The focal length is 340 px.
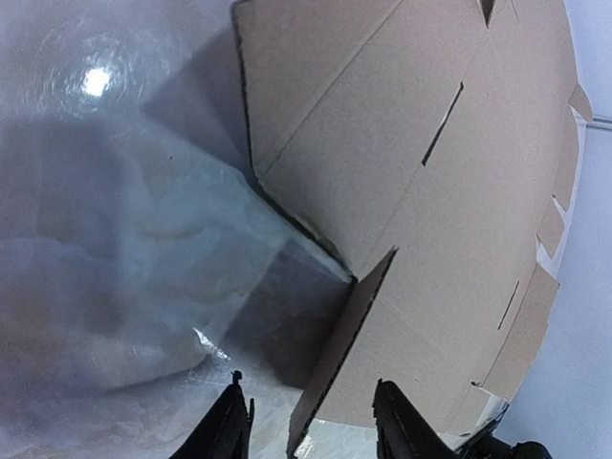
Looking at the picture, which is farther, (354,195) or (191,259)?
(354,195)

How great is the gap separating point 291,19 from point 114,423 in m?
0.14

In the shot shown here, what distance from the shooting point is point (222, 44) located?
0.08m

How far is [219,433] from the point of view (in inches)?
2.58

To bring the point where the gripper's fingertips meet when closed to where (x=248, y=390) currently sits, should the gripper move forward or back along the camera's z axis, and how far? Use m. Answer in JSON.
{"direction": "forward", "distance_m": 0.021}

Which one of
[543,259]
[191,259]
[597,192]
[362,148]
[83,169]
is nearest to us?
[83,169]

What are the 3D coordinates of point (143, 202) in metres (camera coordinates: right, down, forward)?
(-0.042, -0.007, 0.079)

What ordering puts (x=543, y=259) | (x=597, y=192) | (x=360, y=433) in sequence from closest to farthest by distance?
(x=360, y=433), (x=543, y=259), (x=597, y=192)

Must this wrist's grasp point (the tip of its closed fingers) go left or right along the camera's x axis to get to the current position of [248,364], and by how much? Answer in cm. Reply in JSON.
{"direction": "left", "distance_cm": 2.2}

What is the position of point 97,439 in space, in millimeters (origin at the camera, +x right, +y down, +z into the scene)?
(-68, 68, 80)

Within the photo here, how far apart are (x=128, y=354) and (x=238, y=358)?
39 mm

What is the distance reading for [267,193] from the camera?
0.335 ft

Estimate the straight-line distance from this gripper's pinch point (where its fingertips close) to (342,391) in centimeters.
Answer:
6.2

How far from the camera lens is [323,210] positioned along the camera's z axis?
0.386 ft

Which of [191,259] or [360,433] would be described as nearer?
[191,259]

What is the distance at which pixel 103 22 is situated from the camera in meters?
0.06

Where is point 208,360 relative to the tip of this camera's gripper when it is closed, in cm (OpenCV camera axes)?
(-3.3, -0.8, 0.8)

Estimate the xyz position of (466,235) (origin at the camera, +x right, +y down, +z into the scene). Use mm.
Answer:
(100, 3, 197)

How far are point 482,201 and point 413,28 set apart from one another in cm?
12.5

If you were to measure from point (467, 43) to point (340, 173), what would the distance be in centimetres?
12.3

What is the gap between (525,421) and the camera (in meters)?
0.58

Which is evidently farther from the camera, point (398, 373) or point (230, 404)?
point (398, 373)

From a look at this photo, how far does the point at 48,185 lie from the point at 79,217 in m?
0.01

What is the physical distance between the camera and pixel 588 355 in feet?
1.71

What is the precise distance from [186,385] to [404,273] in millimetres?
110

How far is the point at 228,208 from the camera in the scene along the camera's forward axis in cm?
9.5

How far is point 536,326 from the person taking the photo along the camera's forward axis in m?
0.35
